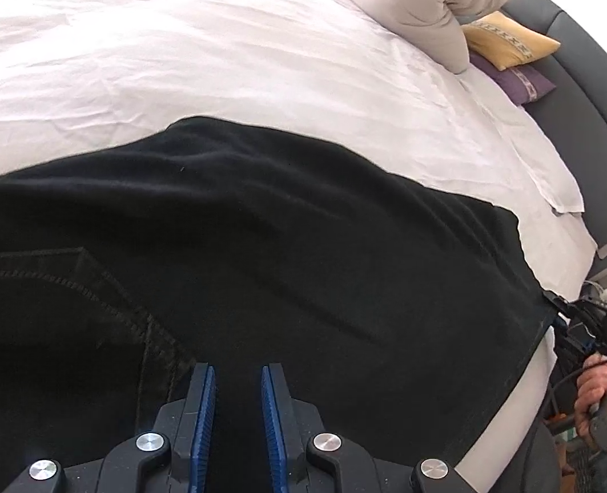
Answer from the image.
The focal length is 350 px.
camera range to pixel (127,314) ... 11.8 centimetres.
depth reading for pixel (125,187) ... 13.8 centimetres.
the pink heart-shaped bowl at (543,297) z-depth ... No pink heart-shaped bowl in view.
